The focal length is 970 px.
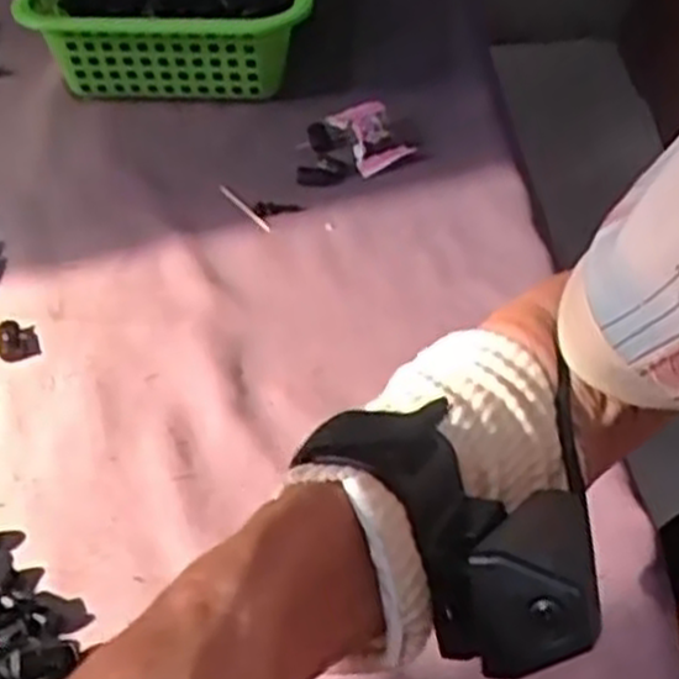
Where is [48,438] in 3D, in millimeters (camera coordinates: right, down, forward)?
(-154, 53, 507)

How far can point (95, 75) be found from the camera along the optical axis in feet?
2.446

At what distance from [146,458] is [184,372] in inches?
2.48

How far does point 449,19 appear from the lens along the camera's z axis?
979 mm

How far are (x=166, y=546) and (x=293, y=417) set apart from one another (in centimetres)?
10.2

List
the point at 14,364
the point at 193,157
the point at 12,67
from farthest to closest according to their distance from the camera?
the point at 12,67 > the point at 193,157 > the point at 14,364

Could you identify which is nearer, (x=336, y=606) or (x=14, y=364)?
(x=336, y=606)

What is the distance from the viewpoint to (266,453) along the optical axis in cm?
50.5

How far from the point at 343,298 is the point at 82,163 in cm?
24.3

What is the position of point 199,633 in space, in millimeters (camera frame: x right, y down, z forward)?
(-29, 61, 198)

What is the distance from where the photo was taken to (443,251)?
0.619m

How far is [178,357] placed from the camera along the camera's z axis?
0.546 meters

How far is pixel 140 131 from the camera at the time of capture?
747 mm

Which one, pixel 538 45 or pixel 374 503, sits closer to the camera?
pixel 374 503

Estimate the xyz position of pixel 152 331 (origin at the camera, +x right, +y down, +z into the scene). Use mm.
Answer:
(-110, -5, 562)

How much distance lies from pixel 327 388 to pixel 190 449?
0.283 ft

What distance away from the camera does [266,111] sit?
750 millimetres

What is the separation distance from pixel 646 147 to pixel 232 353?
4.791 feet

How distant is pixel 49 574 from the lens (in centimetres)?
44.6

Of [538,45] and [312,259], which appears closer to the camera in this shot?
[312,259]

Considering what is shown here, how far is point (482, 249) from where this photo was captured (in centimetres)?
61.8

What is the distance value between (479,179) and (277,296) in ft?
0.602

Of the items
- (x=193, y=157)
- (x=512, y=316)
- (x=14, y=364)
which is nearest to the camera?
(x=512, y=316)
